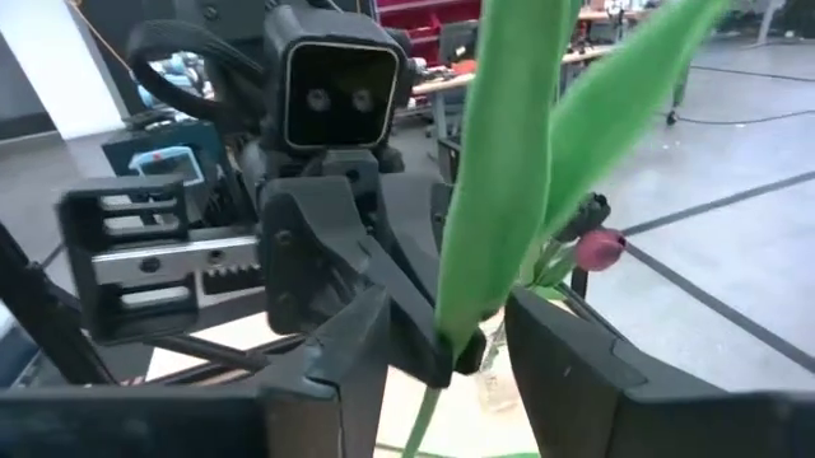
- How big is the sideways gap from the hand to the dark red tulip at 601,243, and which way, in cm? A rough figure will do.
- 15 cm to the right
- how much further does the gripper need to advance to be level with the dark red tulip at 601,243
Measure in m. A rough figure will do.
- 0.23 m
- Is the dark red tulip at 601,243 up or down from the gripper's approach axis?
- down
